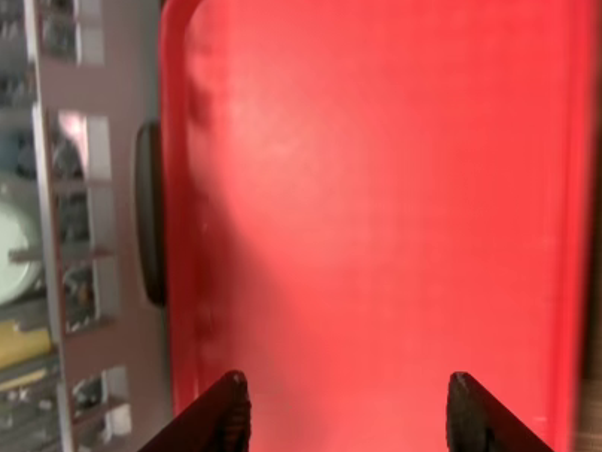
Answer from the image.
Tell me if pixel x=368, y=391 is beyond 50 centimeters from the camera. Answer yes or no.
No
